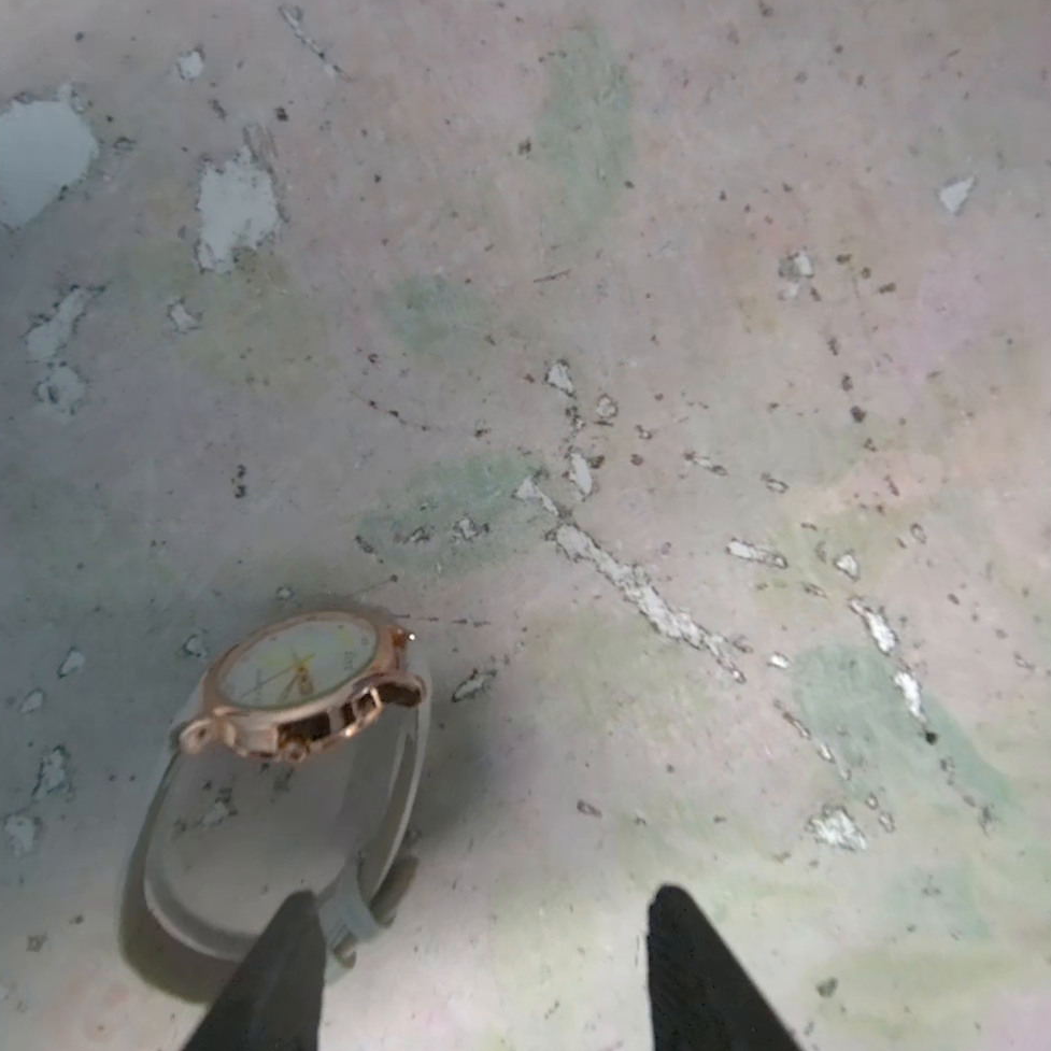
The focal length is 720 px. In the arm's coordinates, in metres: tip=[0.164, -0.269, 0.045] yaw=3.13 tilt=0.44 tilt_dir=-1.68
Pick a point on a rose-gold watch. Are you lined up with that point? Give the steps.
Rose-gold watch: at (288, 778)
Spot straight below the gripper: (477, 790)
Offset right in the picture ~ -0.033 m
Offset up in the picture ~ 0.003 m
Picture right, in the arm's axes = (cos(yaw), sin(yaw)) = (cos(3.13), sin(3.13)) = (-1.000, 0.012)
Picture up, in the arm's axes = (-sin(yaw), cos(yaw)) = (-0.012, -1.000)
Move = offset right * picture right + offset up * picture up = -0.033 * (-1.000, 0.012) + 0.003 * (-0.012, -1.000) = (0.033, -0.003) m
New position = tip + move = (0.164, -0.269) + (0.033, -0.003) = (0.197, -0.272) m
Distance to move = sqrt(0.033**2 + (-0.003)**2) = 0.033 m
Lined up (within 0.02 m)? 0.033 >= 0.02, so no
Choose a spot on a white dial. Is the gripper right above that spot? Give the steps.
White dial: at (310, 656)
Spot straight below the gripper: (477, 790)
Offset right in the picture ~ -0.027 m
Offset up in the picture ~ 0.025 m
Picture right, in the arm's axes = (cos(yaw), sin(yaw)) = (cos(3.13), sin(3.13)) = (-1.000, 0.012)
Picture up, in the arm's axes = (-sin(yaw), cos(yaw)) = (-0.012, -1.000)
Move = offset right * picture right + offset up * picture up = -0.027 * (-1.000, 0.012) + 0.025 * (-0.012, -1.000) = (0.027, -0.025) m
New position = tip + move = (0.164, -0.269) + (0.027, -0.025) = (0.191, -0.294) m
Distance to move = sqrt(0.027**2 + (-0.025)**2) = 0.037 m
Lined up (within 0.02 m)? 0.037 >= 0.02, so no
